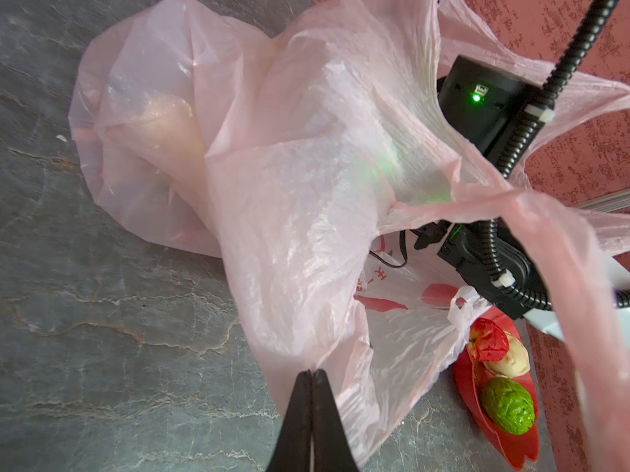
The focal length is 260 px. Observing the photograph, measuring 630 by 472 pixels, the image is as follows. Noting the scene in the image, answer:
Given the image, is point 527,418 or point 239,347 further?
point 527,418

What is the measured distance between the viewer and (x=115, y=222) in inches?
7.58

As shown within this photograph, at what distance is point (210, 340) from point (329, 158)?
175 mm

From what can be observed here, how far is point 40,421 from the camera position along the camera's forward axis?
0.144 m

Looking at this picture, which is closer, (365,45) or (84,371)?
(365,45)

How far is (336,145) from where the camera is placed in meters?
0.106

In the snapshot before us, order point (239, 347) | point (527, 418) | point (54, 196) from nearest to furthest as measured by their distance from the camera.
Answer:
point (54, 196) → point (239, 347) → point (527, 418)

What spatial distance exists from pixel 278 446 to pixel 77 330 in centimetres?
17.1

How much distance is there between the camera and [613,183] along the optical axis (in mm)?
719

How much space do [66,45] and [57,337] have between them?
8.19 inches

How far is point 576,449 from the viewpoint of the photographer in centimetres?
61.3

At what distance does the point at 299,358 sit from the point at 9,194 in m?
0.205

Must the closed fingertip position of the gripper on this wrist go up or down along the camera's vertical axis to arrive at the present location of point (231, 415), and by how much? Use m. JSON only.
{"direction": "down", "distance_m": 0.080}

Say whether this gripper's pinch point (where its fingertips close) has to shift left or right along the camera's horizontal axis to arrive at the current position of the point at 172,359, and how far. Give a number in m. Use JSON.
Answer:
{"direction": "left", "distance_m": 0.101}

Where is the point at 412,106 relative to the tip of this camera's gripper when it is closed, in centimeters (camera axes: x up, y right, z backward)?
(10.8, 4.8, -3.2)

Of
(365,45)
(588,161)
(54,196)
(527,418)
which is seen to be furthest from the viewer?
(588,161)

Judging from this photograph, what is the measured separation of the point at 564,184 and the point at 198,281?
96.5 cm

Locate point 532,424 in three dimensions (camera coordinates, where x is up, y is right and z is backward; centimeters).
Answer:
(-26.9, 33.1, -41.0)

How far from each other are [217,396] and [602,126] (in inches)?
35.29

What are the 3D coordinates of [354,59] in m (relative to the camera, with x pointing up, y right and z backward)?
(0.073, 0.017, -0.117)

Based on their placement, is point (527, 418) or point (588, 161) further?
point (588, 161)

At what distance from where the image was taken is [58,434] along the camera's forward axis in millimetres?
147

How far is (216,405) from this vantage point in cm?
20.1

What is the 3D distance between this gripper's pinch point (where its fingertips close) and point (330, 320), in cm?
2.4

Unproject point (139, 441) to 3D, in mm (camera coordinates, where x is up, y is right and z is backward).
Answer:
(-122, -111, -168)

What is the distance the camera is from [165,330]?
194mm

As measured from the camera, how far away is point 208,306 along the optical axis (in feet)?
0.714
